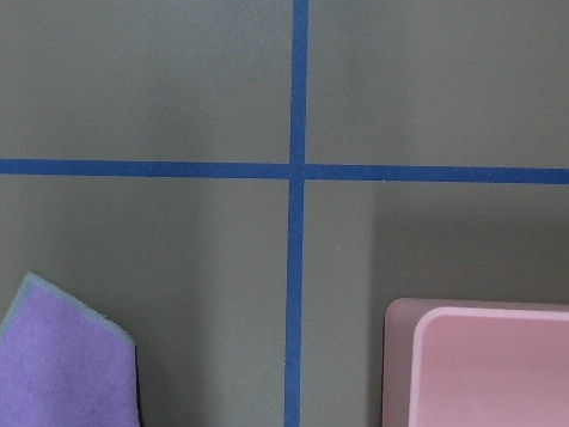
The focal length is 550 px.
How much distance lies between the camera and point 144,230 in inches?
14.06

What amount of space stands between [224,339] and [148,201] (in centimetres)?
10.2

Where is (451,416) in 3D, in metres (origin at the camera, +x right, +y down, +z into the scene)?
(0.104, 0.127, 0.356)

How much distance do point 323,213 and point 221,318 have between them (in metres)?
0.095

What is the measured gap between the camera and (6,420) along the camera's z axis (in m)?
0.343

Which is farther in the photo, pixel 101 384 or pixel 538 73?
pixel 538 73

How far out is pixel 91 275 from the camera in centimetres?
35.6

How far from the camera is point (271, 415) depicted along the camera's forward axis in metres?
0.358

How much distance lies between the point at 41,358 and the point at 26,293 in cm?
4.3

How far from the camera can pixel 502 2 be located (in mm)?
368

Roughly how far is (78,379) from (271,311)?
13.0cm

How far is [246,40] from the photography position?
361 mm

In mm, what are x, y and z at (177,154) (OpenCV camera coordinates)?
(-70, -38, 358)

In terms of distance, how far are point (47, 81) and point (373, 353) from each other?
27.7 cm

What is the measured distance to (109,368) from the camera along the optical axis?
34.3 centimetres

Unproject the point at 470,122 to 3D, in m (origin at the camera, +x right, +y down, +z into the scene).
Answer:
(0.120, -0.059, 0.365)

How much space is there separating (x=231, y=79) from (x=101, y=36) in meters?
0.092

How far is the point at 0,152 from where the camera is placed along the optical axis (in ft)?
1.161

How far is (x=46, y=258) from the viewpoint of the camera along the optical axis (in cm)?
35.5
